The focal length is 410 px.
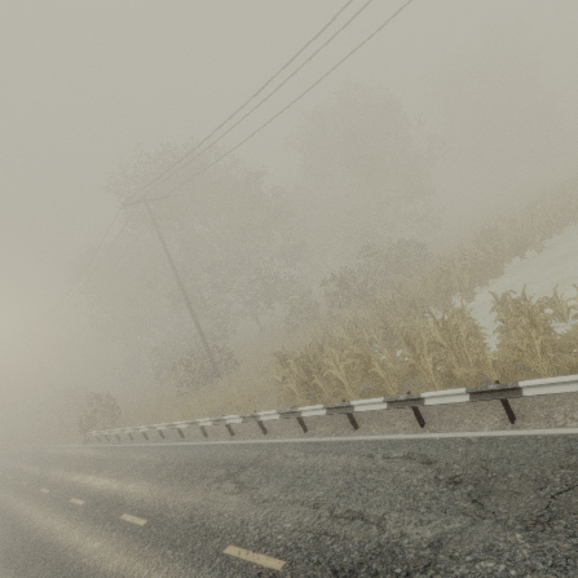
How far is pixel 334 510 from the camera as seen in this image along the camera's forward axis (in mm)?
7334

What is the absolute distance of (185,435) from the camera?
18.2 metres

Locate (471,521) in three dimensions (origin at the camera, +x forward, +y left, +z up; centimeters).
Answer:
(552, -256, -327)

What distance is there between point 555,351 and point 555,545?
19.8ft

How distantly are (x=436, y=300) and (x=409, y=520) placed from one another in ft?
39.6

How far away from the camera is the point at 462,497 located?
607 centimetres

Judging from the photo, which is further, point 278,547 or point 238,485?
point 238,485

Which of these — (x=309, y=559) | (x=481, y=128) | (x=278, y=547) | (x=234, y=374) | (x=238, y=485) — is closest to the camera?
(x=309, y=559)

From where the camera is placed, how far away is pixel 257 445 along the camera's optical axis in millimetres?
12413

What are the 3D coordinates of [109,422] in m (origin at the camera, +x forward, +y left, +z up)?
(28.29, 12.06, -9.08)

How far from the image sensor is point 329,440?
34.1 feet

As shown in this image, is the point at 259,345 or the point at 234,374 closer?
the point at 234,374

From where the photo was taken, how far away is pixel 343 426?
439 inches

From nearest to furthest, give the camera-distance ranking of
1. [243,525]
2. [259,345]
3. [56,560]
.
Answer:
1. [243,525]
2. [56,560]
3. [259,345]

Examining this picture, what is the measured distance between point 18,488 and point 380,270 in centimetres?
2432

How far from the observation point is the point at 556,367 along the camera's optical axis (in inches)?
340

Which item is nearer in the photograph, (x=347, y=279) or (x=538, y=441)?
(x=538, y=441)

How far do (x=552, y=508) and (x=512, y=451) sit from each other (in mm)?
1503

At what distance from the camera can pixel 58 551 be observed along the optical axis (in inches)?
472
